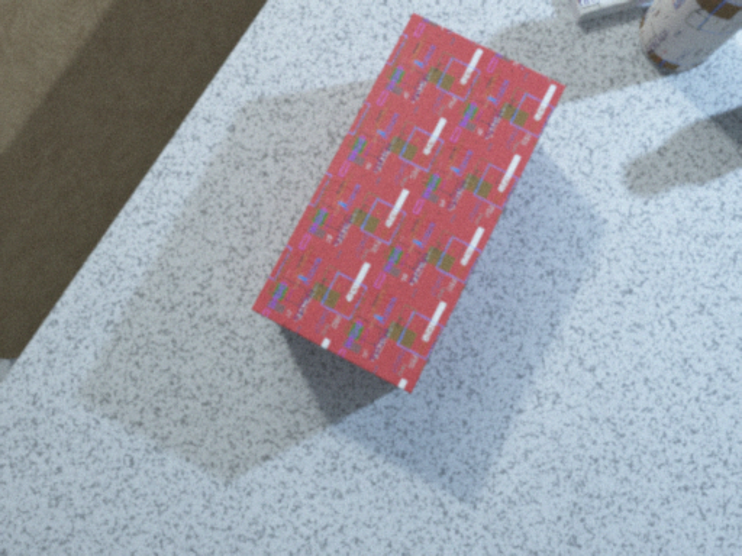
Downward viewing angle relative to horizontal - 83°
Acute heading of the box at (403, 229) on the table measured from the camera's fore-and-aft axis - 28°
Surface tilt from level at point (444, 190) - 0°
